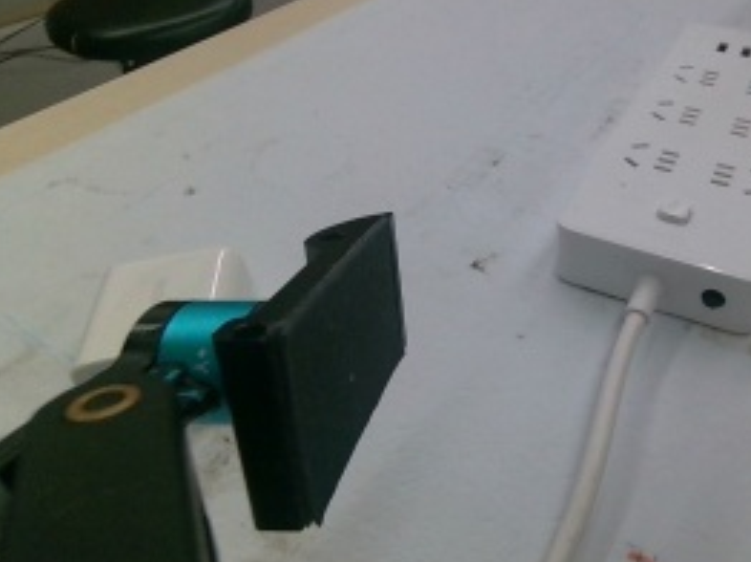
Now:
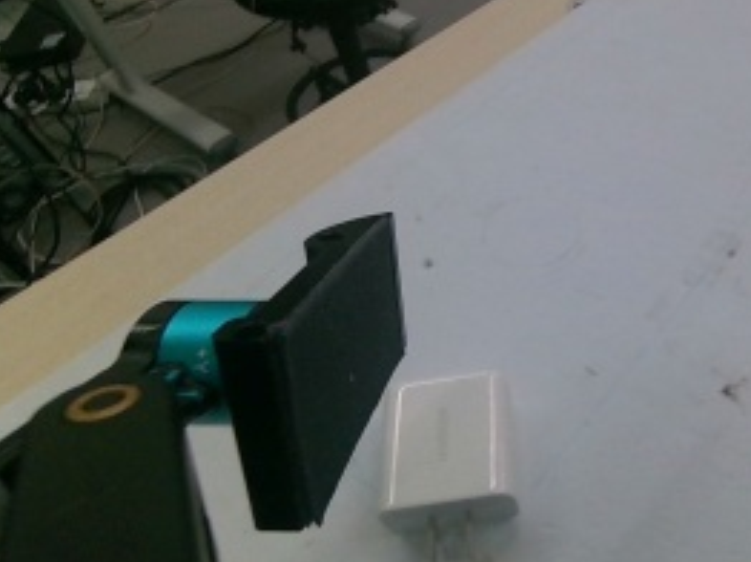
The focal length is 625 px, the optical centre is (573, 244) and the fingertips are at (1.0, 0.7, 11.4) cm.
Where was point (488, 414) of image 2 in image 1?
[211, 281]
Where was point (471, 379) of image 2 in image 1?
[199, 255]
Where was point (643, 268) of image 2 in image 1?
[409, 179]
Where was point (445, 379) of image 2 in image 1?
[171, 257]
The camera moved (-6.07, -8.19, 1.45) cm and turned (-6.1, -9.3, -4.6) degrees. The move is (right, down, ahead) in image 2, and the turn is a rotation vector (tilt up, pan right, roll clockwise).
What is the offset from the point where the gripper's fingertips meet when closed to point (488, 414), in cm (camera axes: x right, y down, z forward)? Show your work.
Match in image 1: (211, 281)
Lens distortion: small
Without the rotation = (211, 281) rotated by (6.1, 9.3, 4.6) degrees = (336, 191)
Disparity in y = 191 - 414 = -223 px
Pixels from centre = 191 - 244 = -53 px
Depth = (focal length * move down - pixels from centre * move ahead) / disparity = (625 * (-8.19) - (-53) * 1.45) / (-223) = (-5118.75 - (-76.85)) / (-223) = -5041.9 / (-223) = 22.6 cm
Right of the camera = (x - centre x) * depth / focal length = (488 - 573) * 22.6 / 625 = -3.1 cm
Down from the camera = (y - centre y) * depth / focal length = (414 - 244) * 22.6 / 625 = 6.1 cm
Offset = (right, down, depth) - fingertips = (-3.1, 6.1, 22.6) - (1.0, 0.7, 11.4) = (-4.1, 5.4, 11.2) cm
Between the fingers? no
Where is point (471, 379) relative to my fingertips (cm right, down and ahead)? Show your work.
Match in image 1: (199, 255)
Lens distortion: small
Without the rotation = (199, 255) rotated by (6.1, 9.3, 4.6) degrees = (327, 166)
Disparity in y = 166 - 379 = -213 px
Pixels from centre = 166 - 244 = -78 px
Depth = (focal length * move down - pixels from centre * move ahead) / disparity = (625 * (-8.19) - (-78) * 1.45) / (-213) = (-5118.75 - (-113.1)) / (-213) = -5005.65 / (-213) = 23.5 cm
Right of the camera = (x - centre x) * depth / focal length = (471 - 573) * 23.5 / 625 = -3.8 cm
Down from the camera = (y - centre y) * depth / focal length = (379 - 244) * 23.5 / 625 = 5.1 cm
Offset = (right, down, depth) - fingertips = (-3.8, 5.1, 23.5) - (1.0, 0.7, 11.4) = (-4.8, 4.4, 12.1) cm
Between the fingers? no
